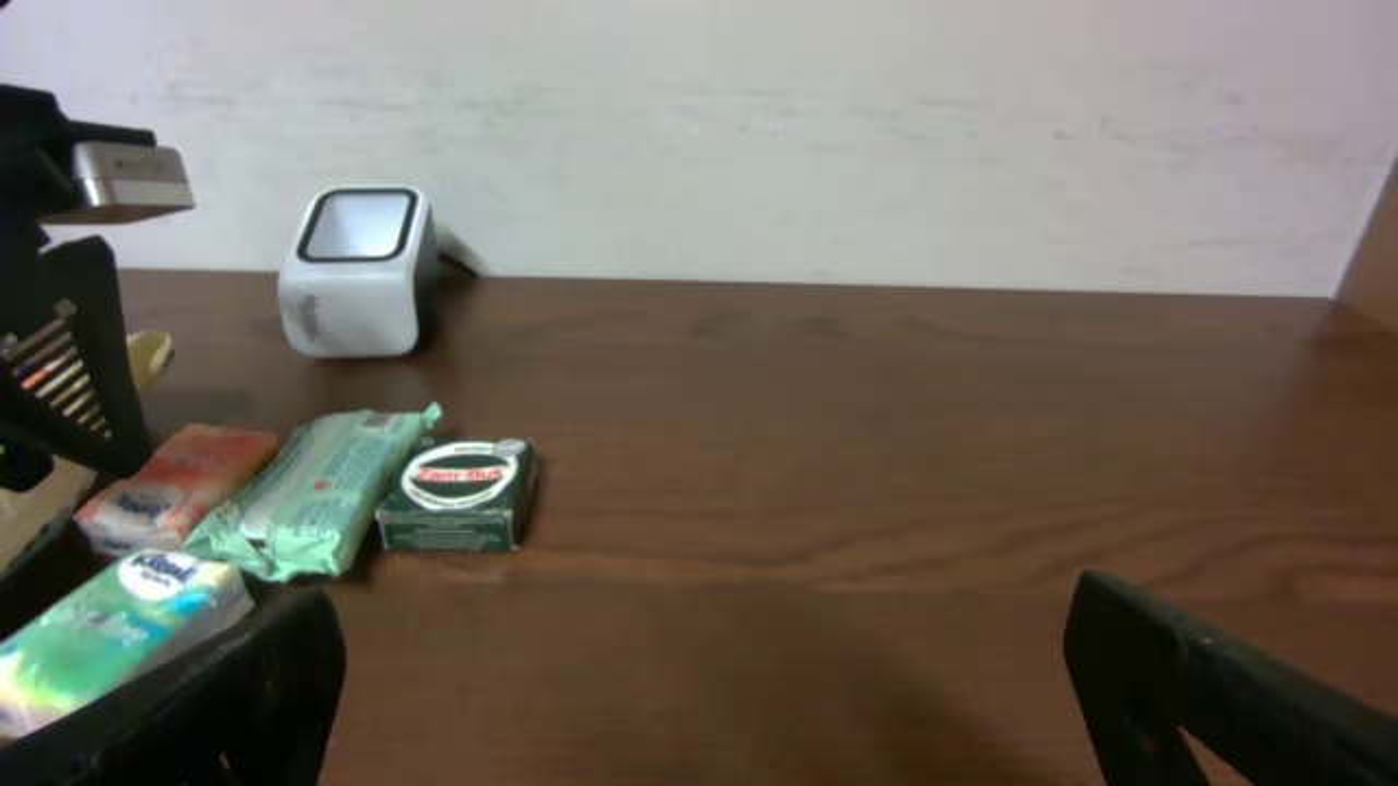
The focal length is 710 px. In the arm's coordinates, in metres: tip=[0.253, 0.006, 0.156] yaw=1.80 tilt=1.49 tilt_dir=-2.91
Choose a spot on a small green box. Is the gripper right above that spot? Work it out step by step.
Small green box: pixel (453, 509)
Where the gripper would land: below the image
Gap right in the image ≈ -0.110 m
Gap up in the image ≈ 0.188 m
Image right, in the arm's axes = (cos(yaw), sin(yaw)) = (cos(1.80), sin(1.80)) = (-0.227, 0.974)
Image up, in the arm's axes = (-sin(yaw), cos(yaw)) = (-0.974, -0.227)
Move = gap right × image right + gap up × image up = -0.110 × (-0.227, 0.974) + 0.188 × (-0.974, -0.227) = (-0.158, -0.150) m
New position = tip + move = (0.253, 0.006) + (-0.158, -0.150) = (0.095, -0.144) m
Length of the move = √((-0.158)² + (-0.150)²) = 0.218 m
Lined up (within 0.02 m)? 0.218 ≥ 0.02, so no
